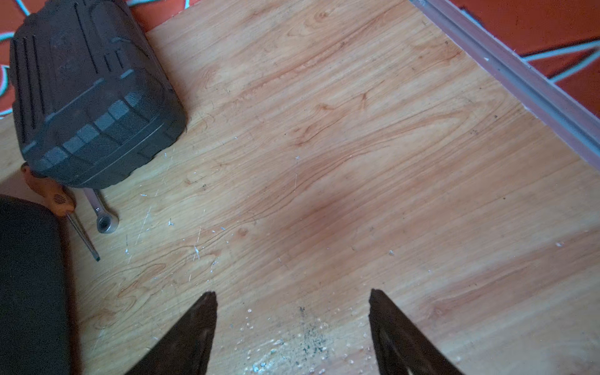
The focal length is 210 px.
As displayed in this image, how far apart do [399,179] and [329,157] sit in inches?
2.48

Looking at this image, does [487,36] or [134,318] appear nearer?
[134,318]

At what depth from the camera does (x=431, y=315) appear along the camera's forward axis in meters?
0.146

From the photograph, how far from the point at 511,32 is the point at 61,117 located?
0.475m

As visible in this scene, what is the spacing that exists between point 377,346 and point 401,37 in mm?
263

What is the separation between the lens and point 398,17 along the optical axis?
0.231m

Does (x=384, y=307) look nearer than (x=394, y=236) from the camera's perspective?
Yes

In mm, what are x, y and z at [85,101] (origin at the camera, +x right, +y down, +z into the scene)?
(-190, -70, 191)

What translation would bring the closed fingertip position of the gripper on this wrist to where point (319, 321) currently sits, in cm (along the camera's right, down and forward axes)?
(1.9, 4.7, 6.4)

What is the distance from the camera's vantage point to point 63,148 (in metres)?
0.182

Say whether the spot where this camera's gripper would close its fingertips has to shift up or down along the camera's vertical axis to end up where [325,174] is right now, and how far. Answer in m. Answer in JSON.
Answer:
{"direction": "up", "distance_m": 0.058}

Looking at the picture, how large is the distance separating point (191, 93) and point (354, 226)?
0.241 m

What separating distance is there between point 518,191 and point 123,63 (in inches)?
13.86

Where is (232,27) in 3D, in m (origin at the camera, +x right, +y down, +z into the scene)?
(-0.083, -0.196, 0.284)

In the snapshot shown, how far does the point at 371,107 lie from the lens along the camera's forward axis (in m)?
0.205

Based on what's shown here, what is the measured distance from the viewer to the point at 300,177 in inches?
7.81

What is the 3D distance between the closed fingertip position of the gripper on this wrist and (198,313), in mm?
40

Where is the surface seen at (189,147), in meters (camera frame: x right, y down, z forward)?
(-0.118, -0.037, 0.236)

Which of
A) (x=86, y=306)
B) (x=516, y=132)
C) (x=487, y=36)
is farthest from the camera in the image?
(x=487, y=36)

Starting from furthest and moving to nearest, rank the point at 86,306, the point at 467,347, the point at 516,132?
the point at 86,306, the point at 516,132, the point at 467,347

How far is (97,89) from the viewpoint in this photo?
19.2 centimetres

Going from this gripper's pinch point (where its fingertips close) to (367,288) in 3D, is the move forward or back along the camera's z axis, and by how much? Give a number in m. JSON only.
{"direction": "forward", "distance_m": 0.064}

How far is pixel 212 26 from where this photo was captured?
0.294 meters

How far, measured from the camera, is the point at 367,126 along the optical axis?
0.200 meters

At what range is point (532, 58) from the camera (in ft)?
0.761

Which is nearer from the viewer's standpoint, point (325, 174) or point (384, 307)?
point (384, 307)

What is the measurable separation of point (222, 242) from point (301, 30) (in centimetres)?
24.5
